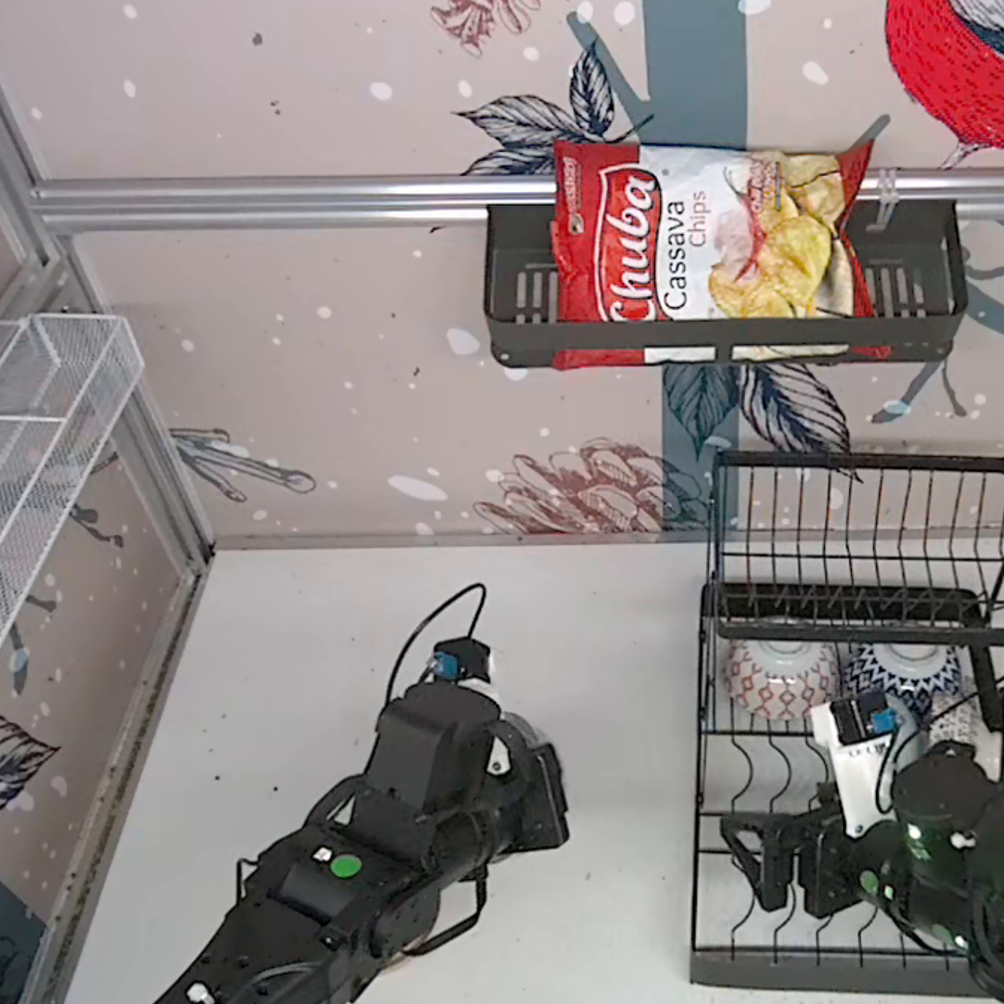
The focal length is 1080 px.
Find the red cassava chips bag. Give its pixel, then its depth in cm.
(641, 234), 88.3 cm
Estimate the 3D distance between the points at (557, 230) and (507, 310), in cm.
8.8
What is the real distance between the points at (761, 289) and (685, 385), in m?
0.24
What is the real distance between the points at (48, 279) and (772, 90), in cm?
65.6
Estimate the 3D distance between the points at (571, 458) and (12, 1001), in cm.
74.1
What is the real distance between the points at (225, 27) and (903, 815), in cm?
79.8
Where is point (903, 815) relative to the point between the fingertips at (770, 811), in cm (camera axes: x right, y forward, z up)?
5.5, -19.6, 3.0
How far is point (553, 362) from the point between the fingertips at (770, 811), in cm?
41.4
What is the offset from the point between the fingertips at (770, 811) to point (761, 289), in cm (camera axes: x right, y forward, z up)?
0.1, 8.0, 41.9
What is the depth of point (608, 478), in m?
1.23
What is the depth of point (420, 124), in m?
0.92
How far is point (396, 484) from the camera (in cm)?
122.5
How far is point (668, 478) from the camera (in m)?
1.23
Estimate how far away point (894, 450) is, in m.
1.20
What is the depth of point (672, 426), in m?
1.17
